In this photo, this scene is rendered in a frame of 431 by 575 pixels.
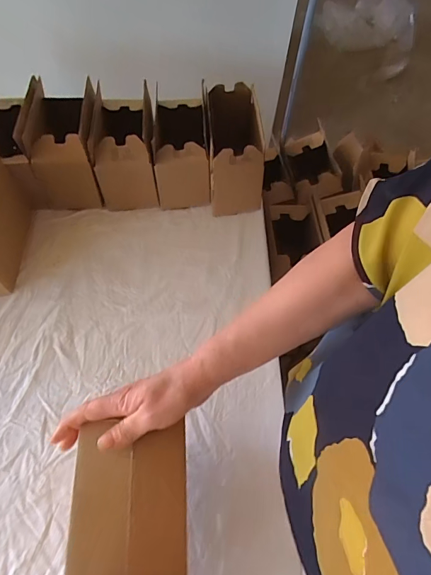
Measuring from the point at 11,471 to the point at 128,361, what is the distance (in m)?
0.215

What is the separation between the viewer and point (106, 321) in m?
0.712

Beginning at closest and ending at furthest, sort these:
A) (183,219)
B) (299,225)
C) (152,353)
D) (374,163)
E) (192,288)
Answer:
1. (152,353)
2. (192,288)
3. (183,219)
4. (299,225)
5. (374,163)

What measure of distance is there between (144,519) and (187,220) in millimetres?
582

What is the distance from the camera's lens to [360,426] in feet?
0.943

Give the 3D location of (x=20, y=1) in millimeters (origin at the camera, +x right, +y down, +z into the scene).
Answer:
(-469, -689, 909)

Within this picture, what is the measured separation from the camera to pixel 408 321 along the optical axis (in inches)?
9.52

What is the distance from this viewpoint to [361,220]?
1.216ft

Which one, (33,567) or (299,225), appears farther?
(299,225)

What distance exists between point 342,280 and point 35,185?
2.209 ft

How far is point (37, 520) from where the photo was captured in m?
0.567

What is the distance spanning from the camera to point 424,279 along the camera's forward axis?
24.8 cm

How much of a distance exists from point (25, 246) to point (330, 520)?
71.2 centimetres

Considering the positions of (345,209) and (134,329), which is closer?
(134,329)

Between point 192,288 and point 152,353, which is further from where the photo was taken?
point 192,288

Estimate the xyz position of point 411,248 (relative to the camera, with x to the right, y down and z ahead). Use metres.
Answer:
(0.166, -0.034, 0.323)

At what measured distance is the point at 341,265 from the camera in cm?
37.5

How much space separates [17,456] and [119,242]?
0.403 m

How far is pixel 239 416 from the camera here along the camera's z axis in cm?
63.6

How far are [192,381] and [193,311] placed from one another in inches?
12.98

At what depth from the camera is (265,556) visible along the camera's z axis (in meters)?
0.558

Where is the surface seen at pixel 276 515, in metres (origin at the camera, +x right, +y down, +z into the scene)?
(0.087, 0.320, 0.584)

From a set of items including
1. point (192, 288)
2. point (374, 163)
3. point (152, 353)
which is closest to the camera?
point (152, 353)
